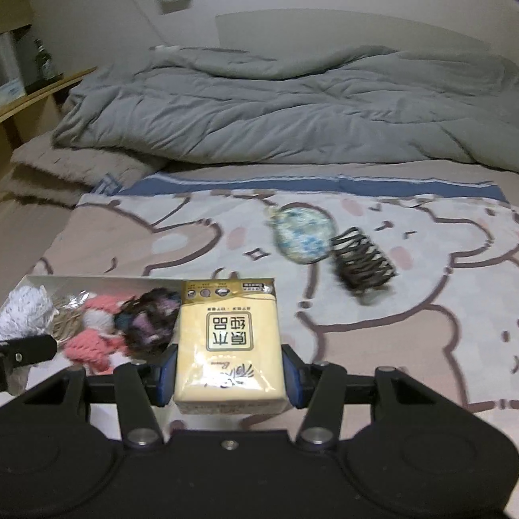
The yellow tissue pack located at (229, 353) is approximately 46 millimetres in width.
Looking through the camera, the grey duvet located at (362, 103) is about 622 millimetres away.
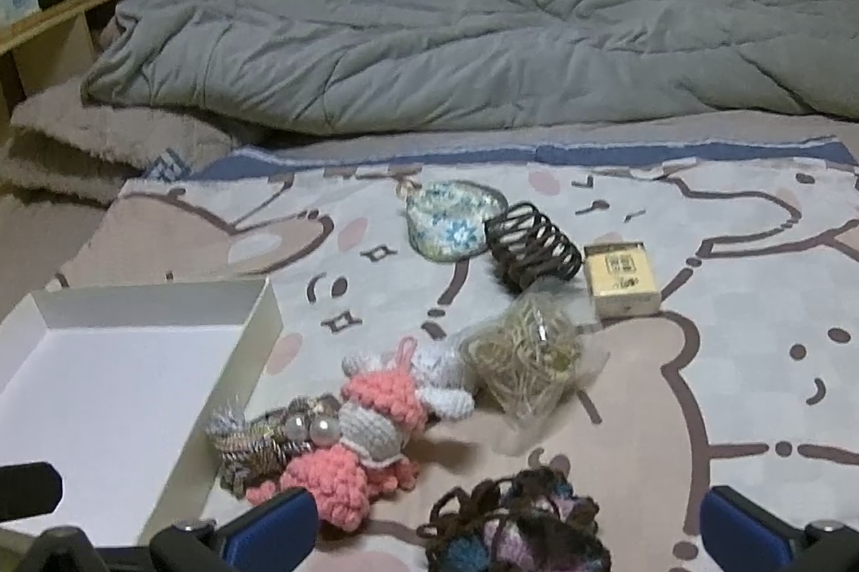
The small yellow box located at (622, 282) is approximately 53 millimetres in width.
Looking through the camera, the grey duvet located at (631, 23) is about 780 millimetres away.
